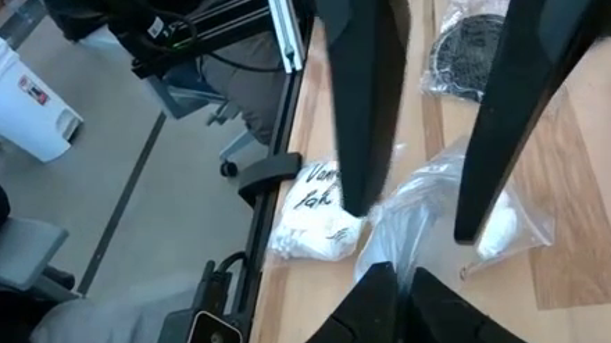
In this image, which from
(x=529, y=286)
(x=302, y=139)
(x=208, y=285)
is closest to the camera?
(x=529, y=286)

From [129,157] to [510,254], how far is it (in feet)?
7.605

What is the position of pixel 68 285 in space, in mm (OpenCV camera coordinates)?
(-433, 211, 861)

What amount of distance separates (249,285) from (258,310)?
25mm

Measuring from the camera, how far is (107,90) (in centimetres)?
302.1

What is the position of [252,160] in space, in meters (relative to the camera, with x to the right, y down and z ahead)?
(-0.205, -0.041, 1.810)

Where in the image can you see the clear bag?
[397,247]

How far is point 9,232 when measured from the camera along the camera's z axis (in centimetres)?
72.2

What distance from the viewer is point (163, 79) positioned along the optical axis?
1.462 meters

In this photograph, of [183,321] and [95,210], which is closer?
[183,321]

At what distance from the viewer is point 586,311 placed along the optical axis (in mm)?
211

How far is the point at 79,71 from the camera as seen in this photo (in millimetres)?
3452

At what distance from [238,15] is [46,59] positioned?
138.24 inches

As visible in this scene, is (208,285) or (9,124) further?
(9,124)

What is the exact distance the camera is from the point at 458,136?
325 mm

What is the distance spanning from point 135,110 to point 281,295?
253.8 centimetres

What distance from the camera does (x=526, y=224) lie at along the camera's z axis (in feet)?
0.792

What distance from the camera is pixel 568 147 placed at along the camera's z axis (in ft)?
0.903
